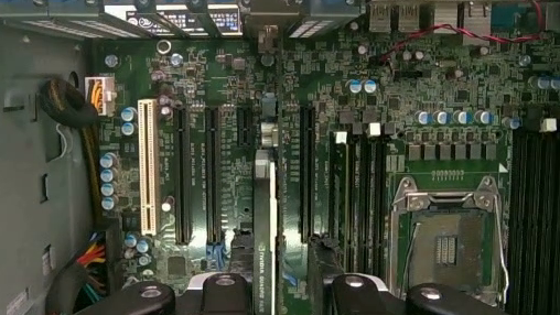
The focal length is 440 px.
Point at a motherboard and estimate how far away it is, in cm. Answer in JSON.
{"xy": [402, 196], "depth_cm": 29.0}
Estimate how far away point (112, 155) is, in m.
0.28
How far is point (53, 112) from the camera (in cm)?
21.6
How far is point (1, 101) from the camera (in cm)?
18.6
